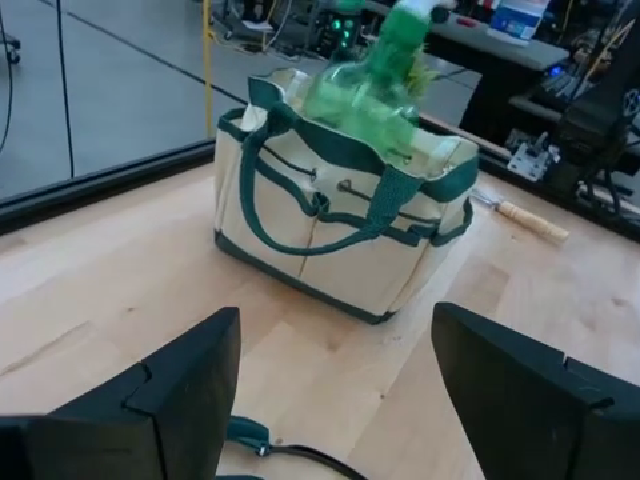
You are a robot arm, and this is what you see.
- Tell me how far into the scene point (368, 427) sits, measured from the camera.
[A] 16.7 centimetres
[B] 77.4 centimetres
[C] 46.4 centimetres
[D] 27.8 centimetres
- D
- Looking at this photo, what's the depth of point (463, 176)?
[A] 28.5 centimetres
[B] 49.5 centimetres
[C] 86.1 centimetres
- A
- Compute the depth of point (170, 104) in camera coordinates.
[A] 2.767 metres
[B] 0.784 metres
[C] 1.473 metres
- A
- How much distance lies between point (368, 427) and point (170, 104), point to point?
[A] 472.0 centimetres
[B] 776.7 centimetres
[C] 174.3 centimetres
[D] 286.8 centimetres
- D
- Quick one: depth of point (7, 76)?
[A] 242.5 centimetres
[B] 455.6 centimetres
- A
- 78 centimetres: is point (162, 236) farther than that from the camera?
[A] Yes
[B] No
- B
